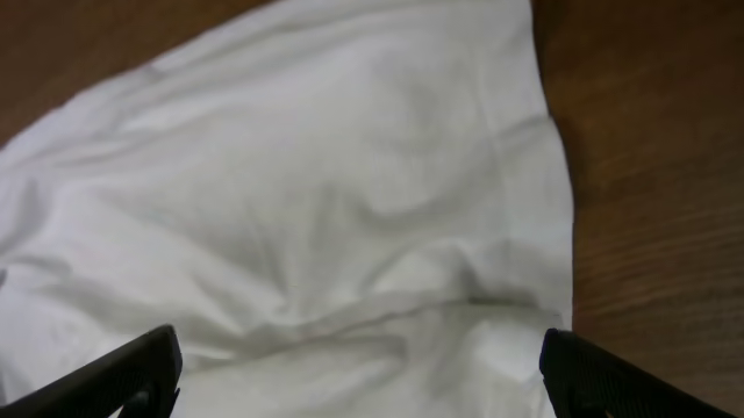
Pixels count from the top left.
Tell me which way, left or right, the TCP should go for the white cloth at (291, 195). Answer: left
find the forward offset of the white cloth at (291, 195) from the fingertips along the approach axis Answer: 11.4 centimetres
